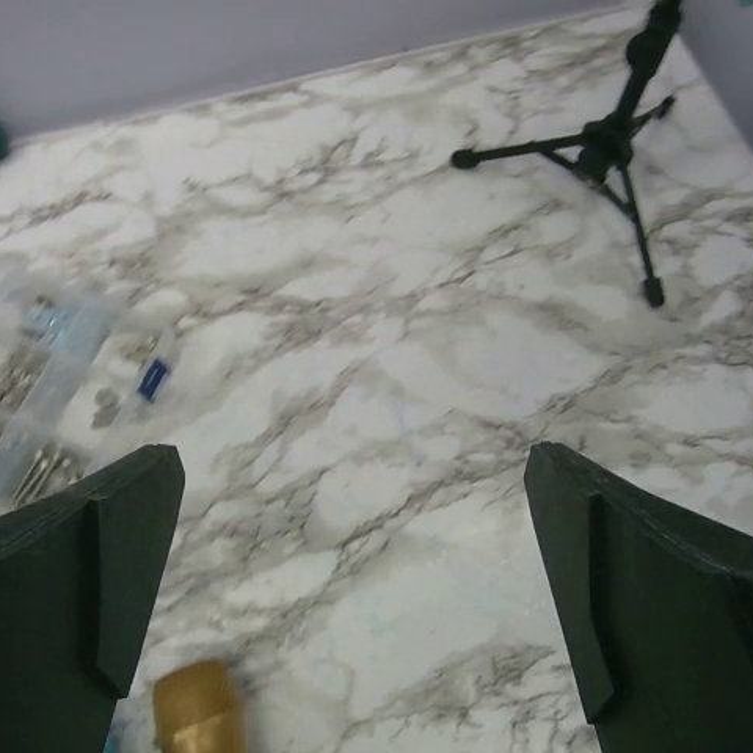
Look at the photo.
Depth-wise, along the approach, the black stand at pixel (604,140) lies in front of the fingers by 32.7 cm.
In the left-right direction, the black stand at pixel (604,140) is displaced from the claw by 16.9 cm right.
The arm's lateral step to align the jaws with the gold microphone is 9.2 cm left.
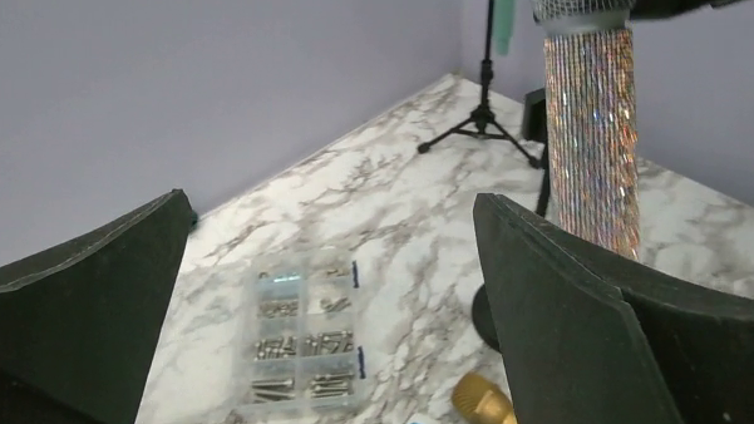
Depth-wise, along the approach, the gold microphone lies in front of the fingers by 3.0 cm.
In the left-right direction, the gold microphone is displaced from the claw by 13.0 cm right.
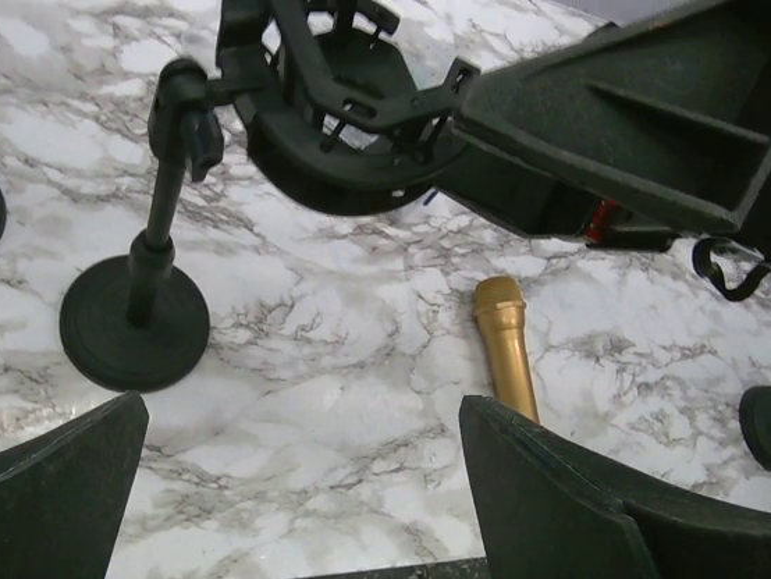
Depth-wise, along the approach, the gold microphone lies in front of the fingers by 27.1 cm.
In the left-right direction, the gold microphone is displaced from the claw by 16.7 cm right.
